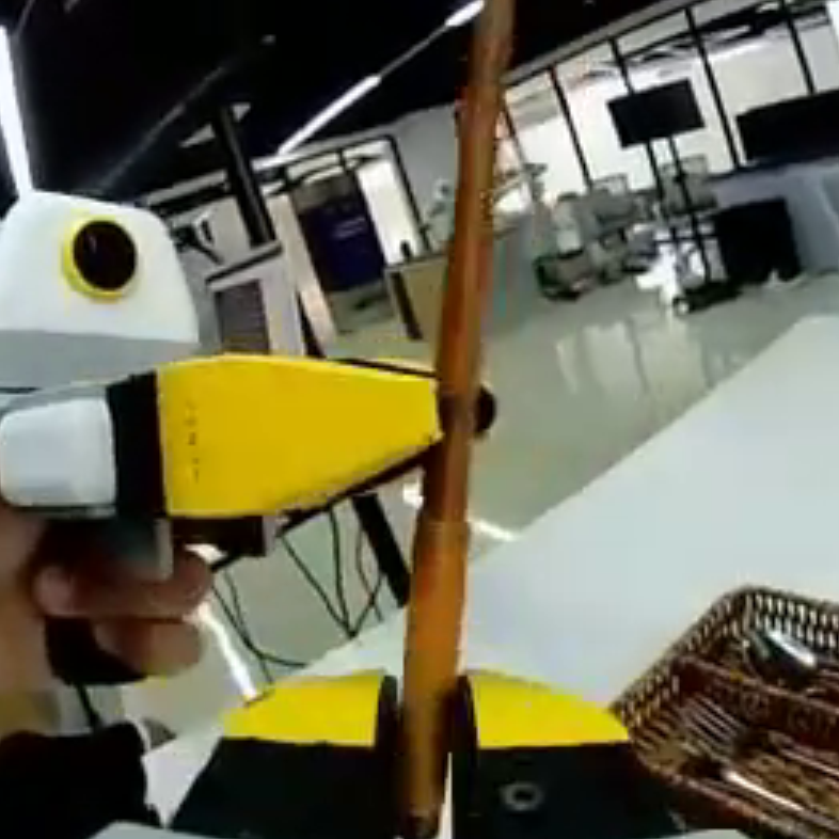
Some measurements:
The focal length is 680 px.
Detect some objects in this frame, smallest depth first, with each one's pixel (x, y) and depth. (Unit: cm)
silver spoon: [779, 658], 38.8 cm
black monitor: [648, 116], 415.0 cm

